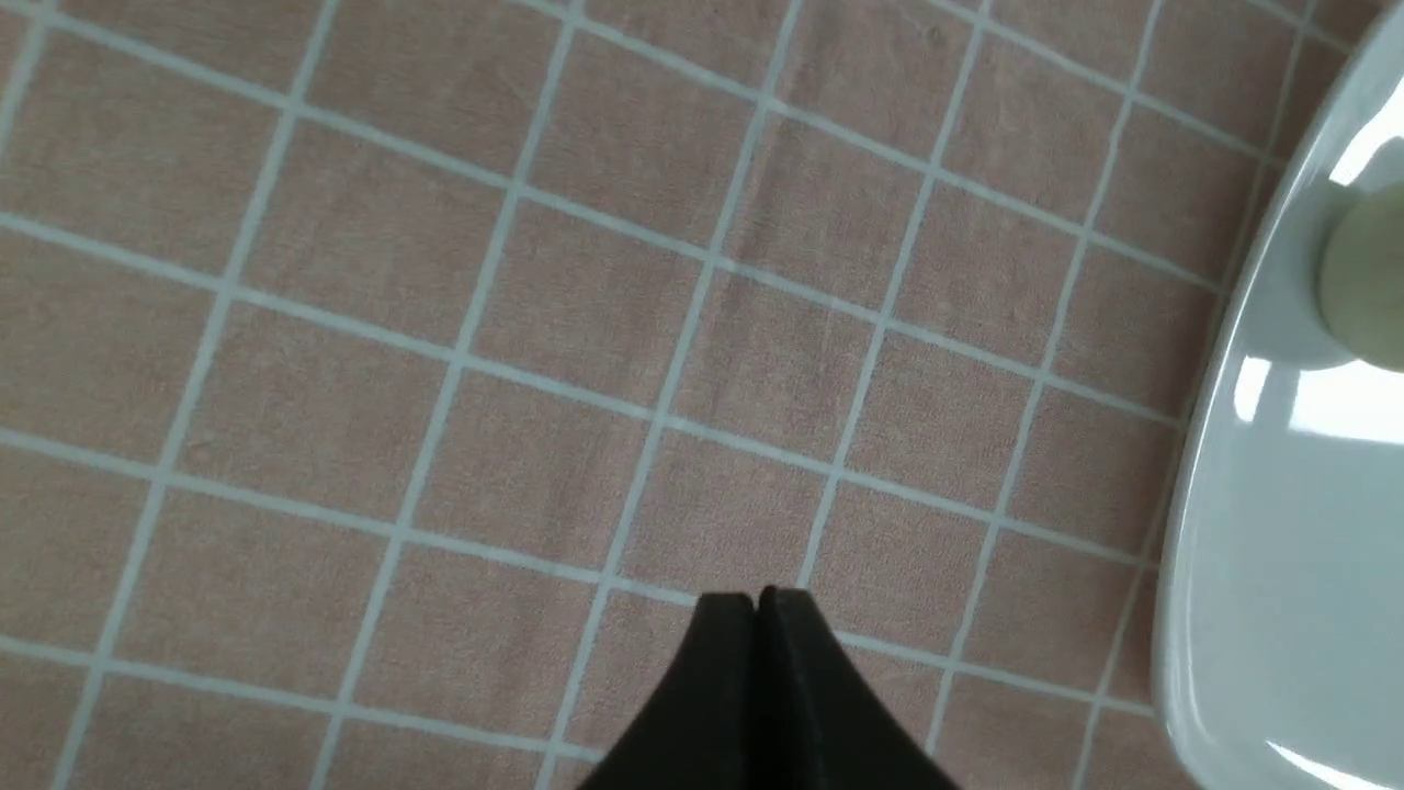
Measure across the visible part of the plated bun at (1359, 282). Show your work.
Physical span ~ 4.5 cm
Edge pixels: (1359, 194), (1359, 358)
Apparent span = 358 - 194 = 164 px
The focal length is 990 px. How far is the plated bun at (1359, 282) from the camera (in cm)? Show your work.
Depth = focal length * physical span / apparent span = 990 * 4.5 / 164 = 27.2 cm
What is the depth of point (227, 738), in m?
0.21
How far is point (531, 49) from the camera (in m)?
0.22
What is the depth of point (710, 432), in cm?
23.6
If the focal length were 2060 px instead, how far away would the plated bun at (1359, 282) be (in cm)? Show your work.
Depth = focal length * physical span / apparent span = 2060 * 4.5 / 164 = 56.5 cm
